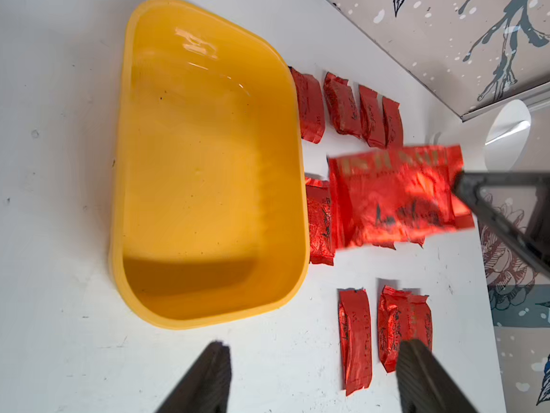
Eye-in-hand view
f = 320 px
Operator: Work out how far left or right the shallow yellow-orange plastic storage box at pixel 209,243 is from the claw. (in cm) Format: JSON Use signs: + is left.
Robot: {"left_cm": 10.0}
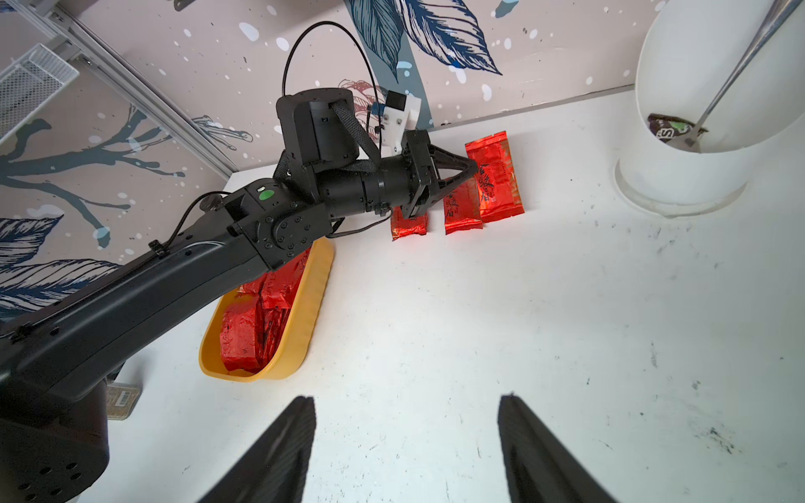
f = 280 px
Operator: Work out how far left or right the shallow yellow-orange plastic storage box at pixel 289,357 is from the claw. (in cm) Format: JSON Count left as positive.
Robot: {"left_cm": 15.8}
